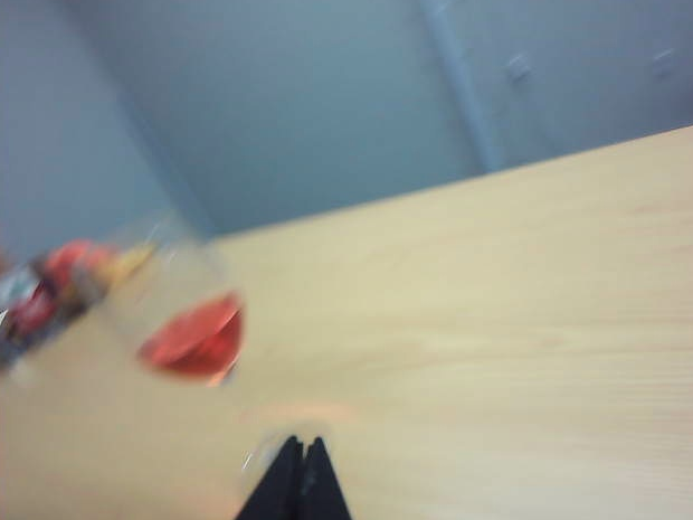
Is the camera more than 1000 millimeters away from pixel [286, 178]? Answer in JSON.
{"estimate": true}
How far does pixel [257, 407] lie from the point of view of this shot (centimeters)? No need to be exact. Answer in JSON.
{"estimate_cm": 46}
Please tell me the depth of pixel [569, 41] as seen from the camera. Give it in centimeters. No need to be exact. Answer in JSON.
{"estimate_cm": 154}
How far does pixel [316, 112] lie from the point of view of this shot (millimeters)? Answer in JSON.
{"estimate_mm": 2046}
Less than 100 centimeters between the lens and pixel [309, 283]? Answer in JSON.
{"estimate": true}
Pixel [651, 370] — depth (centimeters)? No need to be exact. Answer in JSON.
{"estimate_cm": 31}
